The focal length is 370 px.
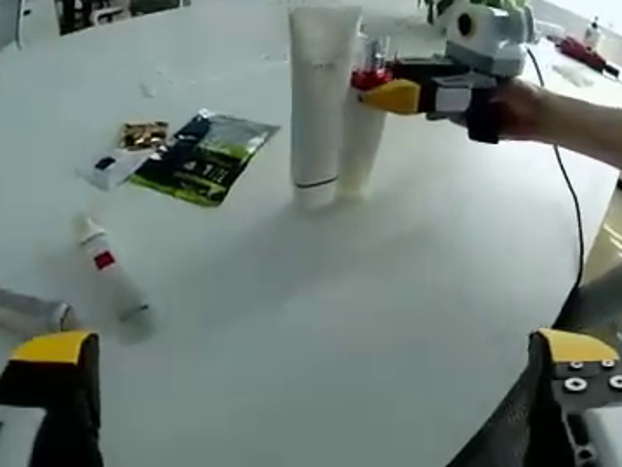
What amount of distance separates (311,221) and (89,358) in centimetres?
26.0

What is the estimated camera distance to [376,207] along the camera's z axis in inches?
14.17

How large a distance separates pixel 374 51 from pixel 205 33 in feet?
2.05

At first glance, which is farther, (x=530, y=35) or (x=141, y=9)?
(x=141, y=9)

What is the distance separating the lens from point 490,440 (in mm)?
211

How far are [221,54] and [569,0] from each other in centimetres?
225.9

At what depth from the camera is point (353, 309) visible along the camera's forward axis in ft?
0.91

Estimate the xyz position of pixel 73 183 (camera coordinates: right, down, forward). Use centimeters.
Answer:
(-26.7, -4.6, 34.8)

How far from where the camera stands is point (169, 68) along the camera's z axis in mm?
571

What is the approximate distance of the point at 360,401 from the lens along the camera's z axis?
0.23 meters

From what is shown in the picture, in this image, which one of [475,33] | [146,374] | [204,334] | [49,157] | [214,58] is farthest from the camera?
[214,58]

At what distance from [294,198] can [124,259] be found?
17.2 cm

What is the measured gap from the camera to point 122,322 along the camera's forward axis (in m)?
0.25

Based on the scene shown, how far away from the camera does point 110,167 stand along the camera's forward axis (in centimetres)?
36.9

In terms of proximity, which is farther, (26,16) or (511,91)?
(26,16)

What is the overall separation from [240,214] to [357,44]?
0.18 metres

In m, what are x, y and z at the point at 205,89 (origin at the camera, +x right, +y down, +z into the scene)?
(-0.164, -0.217, 0.516)

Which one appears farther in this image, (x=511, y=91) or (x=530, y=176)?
(x=530, y=176)

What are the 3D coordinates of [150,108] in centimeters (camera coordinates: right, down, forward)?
(-23.3, -17.2, 46.8)

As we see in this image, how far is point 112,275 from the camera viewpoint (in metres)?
0.25

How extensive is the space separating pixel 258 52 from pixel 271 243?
1.582ft

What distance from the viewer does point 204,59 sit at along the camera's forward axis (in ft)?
1.98

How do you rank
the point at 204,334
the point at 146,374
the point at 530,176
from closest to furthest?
the point at 146,374 → the point at 204,334 → the point at 530,176
